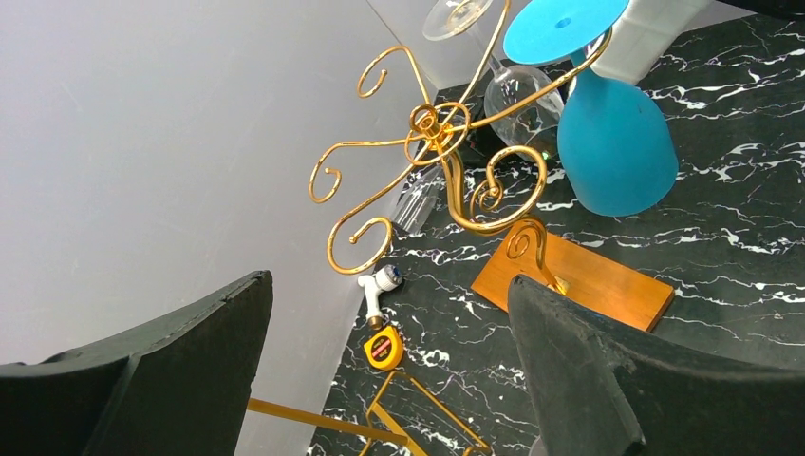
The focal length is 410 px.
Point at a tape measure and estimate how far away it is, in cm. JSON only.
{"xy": [383, 346], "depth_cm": 62.4}
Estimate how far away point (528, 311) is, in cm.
12.7
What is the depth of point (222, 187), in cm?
55.0
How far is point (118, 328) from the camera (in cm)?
45.9
